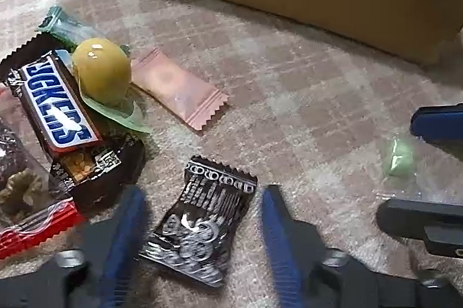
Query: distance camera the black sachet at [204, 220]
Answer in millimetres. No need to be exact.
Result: Around 115 mm.
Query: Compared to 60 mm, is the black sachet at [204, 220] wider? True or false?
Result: False.
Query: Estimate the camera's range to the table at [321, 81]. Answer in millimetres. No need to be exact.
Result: Around 166 mm.
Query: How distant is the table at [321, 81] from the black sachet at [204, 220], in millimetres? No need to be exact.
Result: Around 94 mm.
